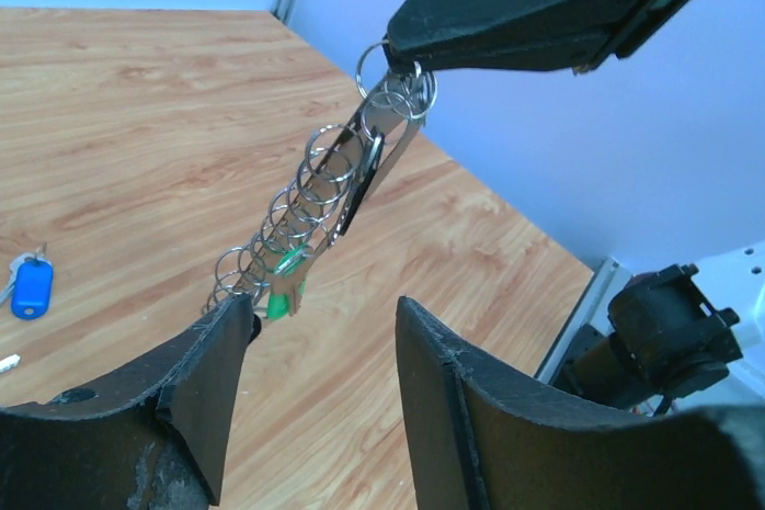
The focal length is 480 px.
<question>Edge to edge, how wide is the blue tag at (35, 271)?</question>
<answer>2.2 cm</answer>
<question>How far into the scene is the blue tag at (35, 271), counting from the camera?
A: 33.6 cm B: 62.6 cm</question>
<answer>A: 33.6 cm</answer>
